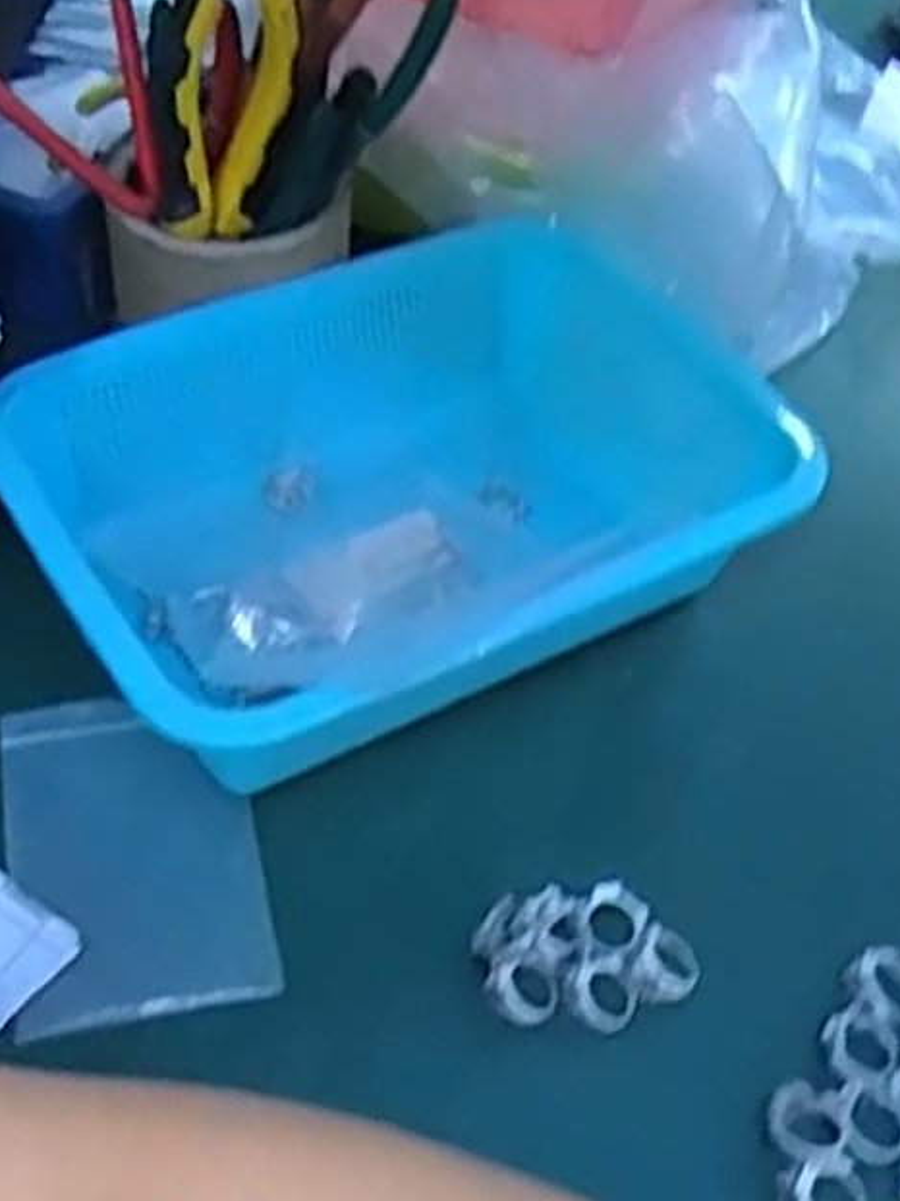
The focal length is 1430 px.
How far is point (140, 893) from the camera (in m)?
0.470
